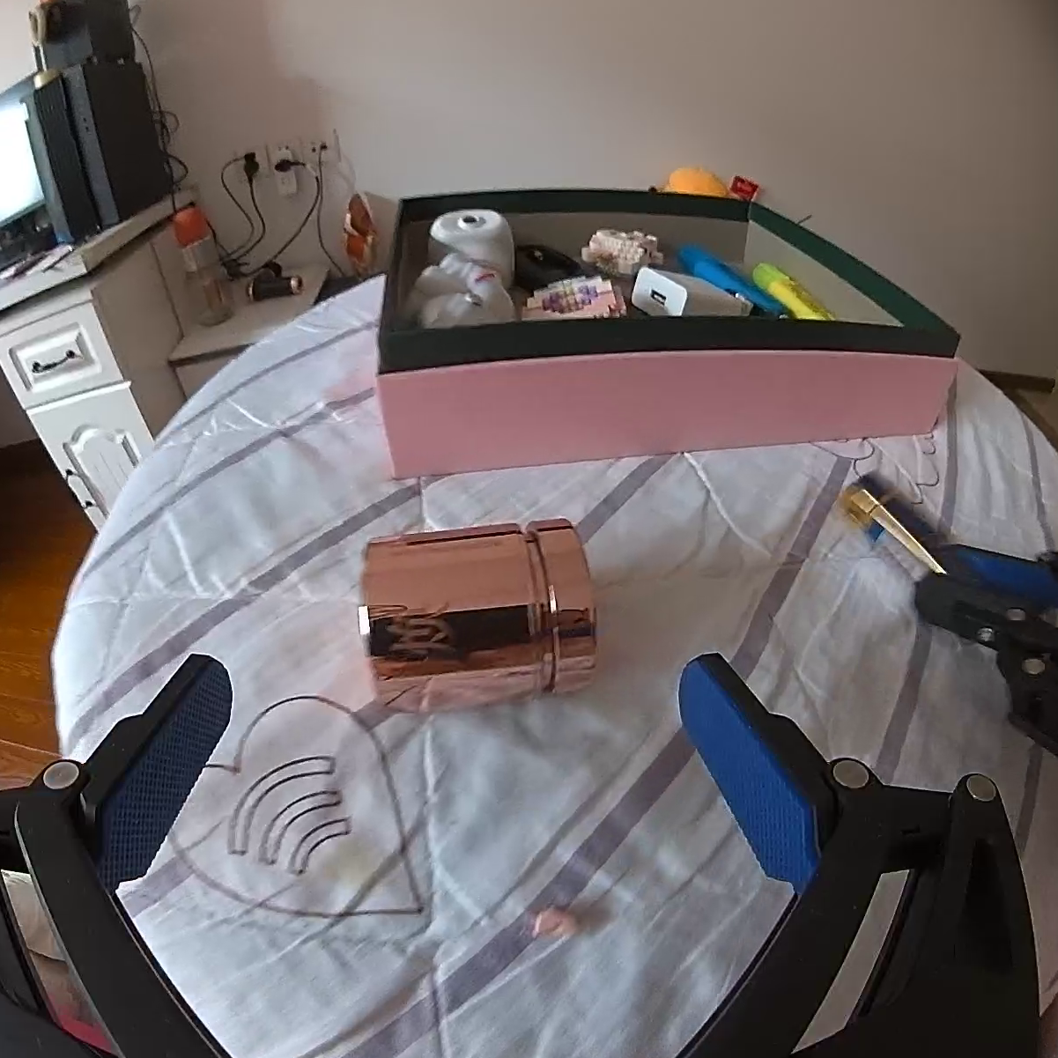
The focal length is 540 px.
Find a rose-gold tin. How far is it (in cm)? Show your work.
Position in the image: (477, 617)
Endpoints: (360, 629), (593, 598)
Size in pixels = √((593 − 360)² + (629 − 598)²) = 235 px
Actual size ≈ 5.0 cm
Depth = focal length × actual size / size in pixels = 540 × 5.0 / 235 = 11.5 cm
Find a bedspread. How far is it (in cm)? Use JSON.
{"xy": [639, 803], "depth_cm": 10.7}
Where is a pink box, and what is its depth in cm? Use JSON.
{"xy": [656, 403], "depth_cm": 18.3}
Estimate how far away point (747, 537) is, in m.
0.163
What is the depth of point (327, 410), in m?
0.234
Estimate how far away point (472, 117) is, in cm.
97.5
